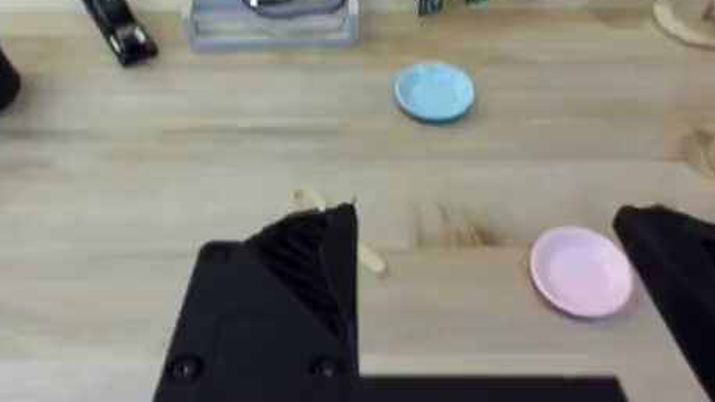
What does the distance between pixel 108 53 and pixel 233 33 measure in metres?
0.136

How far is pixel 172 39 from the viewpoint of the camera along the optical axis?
0.616 meters

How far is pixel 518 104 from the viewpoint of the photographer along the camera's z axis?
0.567 m

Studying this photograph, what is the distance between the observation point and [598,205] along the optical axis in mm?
500

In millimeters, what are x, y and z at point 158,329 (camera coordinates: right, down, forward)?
(-150, 97, 436)

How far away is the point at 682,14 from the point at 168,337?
63.0cm

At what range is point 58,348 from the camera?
42.7cm

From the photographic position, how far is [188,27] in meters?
0.586

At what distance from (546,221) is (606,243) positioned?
0.164 feet

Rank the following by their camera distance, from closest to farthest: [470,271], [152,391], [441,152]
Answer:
[152,391] < [470,271] < [441,152]

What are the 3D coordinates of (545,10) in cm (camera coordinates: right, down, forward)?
(21.7, -22.1, 65.0)

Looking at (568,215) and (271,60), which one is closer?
(568,215)

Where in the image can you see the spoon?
[366, 257]

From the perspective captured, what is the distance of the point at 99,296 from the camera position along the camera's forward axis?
450 mm

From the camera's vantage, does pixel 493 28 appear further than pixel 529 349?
Yes

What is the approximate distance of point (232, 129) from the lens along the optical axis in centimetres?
54.6

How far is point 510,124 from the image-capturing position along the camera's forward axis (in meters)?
0.551

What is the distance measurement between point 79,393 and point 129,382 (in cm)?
3.4
